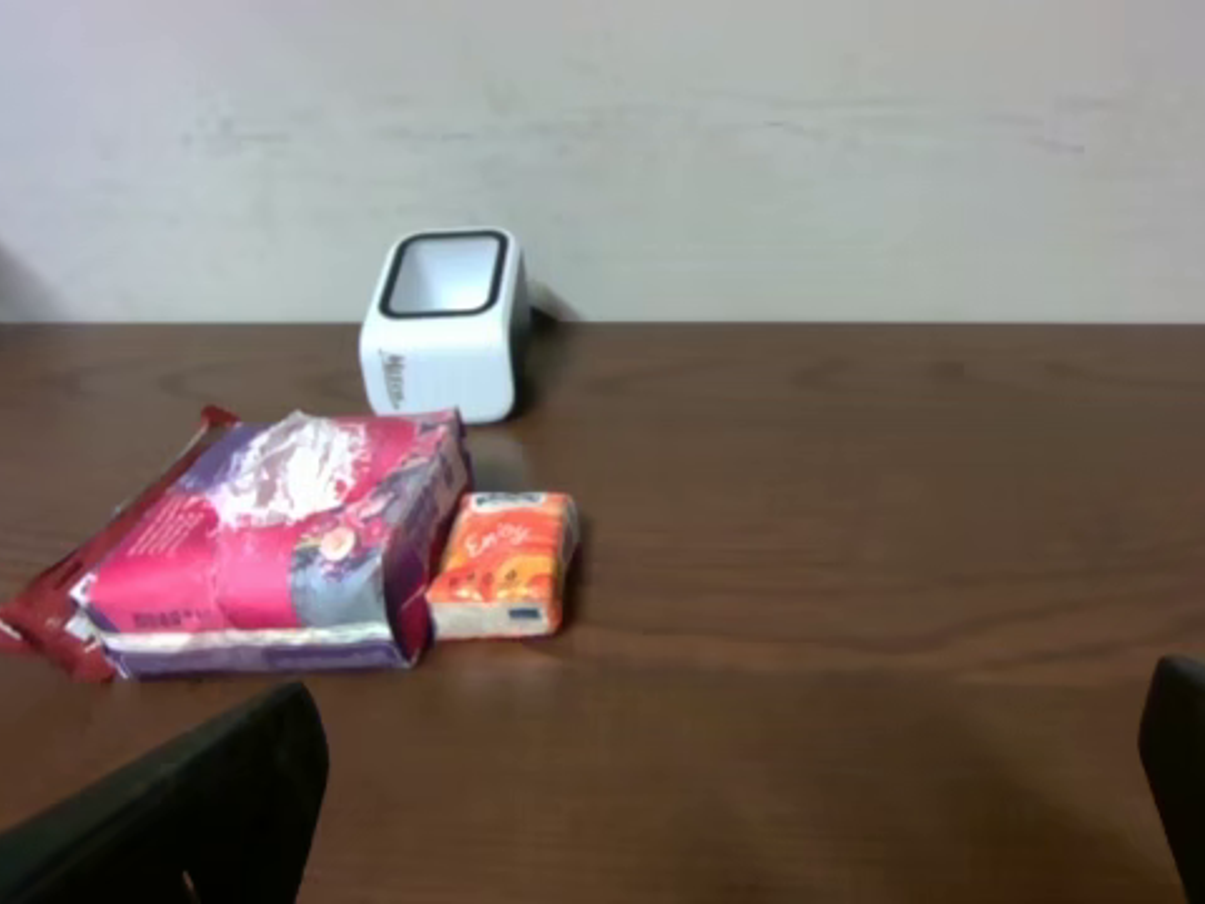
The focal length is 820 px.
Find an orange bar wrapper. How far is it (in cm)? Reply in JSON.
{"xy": [513, 538], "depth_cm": 34.4}
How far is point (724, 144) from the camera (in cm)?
54.3
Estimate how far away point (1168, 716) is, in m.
0.089
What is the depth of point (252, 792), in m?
0.079
